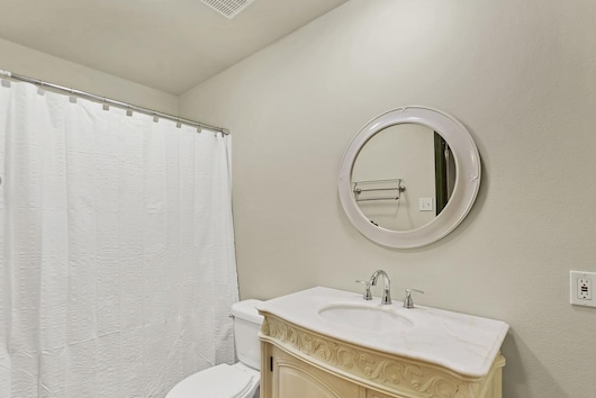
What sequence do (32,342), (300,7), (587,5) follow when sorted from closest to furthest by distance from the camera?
(587,5), (32,342), (300,7)

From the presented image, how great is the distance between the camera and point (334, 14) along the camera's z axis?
171 cm

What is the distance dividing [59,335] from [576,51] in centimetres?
252

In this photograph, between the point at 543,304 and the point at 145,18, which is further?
the point at 145,18

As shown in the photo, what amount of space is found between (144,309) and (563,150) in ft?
7.14

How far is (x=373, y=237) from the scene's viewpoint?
57.8 inches

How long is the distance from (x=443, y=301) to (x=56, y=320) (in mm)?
1863

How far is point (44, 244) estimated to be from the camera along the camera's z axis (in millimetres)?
1415

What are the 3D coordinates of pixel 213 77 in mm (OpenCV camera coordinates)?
(-705, -1002, 2452)

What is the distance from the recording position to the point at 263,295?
2.02 m

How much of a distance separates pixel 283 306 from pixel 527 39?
56.2 inches

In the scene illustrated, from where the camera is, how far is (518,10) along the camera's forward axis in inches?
46.2

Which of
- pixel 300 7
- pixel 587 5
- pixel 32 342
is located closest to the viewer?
pixel 587 5

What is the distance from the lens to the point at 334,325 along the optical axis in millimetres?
1062

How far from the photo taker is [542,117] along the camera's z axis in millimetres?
1109

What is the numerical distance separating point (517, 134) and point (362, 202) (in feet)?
2.25

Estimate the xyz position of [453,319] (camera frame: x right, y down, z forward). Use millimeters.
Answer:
(609, 476, 1145)

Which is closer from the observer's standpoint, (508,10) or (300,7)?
(508,10)

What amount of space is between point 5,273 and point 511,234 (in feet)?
7.19

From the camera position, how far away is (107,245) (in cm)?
162

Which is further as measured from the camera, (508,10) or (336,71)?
(336,71)

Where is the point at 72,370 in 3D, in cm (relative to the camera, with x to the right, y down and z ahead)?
(-118, 90, 147)

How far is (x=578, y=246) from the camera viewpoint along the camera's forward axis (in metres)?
1.03
